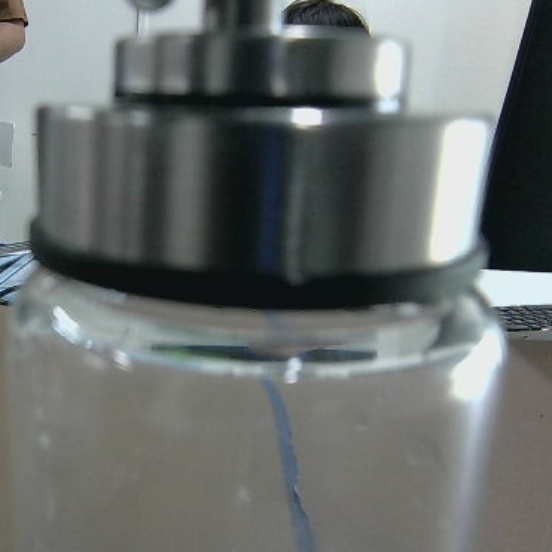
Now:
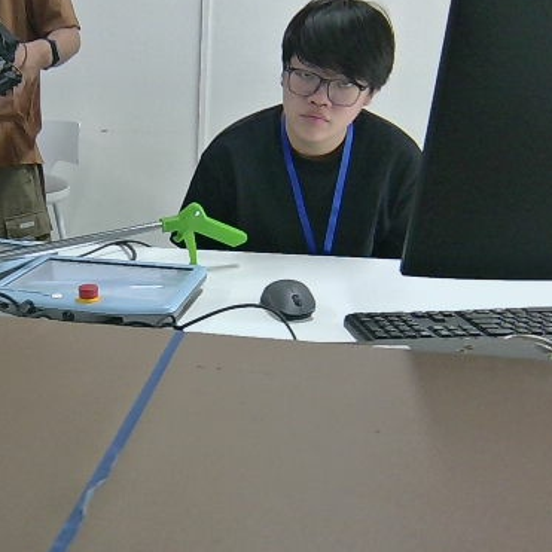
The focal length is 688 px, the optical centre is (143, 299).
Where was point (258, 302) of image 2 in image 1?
hidden
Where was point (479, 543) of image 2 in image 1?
out of view
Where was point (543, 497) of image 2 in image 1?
out of view
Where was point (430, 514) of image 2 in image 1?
out of view
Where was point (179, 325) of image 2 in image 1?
hidden
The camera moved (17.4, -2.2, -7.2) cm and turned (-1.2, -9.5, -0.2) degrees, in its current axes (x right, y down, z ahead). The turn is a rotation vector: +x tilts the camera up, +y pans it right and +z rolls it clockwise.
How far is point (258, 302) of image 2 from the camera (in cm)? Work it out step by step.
Same point in image 1: hidden, so can't triangulate
Depth by eye ≈ 105.1 cm
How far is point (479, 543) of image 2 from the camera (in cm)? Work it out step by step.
Same point in image 1: out of view, so can't triangulate
Depth by eye ≈ 37.4 cm
